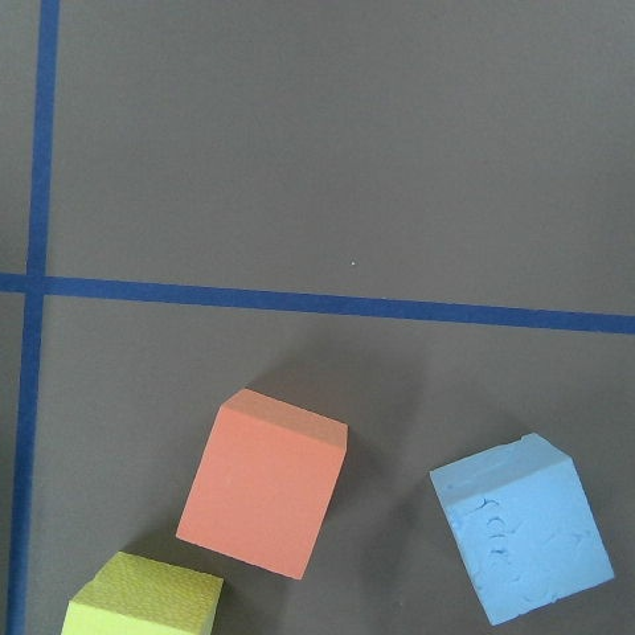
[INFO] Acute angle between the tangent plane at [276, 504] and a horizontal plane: 1 degree
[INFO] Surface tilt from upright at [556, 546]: 88 degrees
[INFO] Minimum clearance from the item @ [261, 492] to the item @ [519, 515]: 5cm
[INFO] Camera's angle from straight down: 3 degrees
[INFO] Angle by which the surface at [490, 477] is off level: 89 degrees
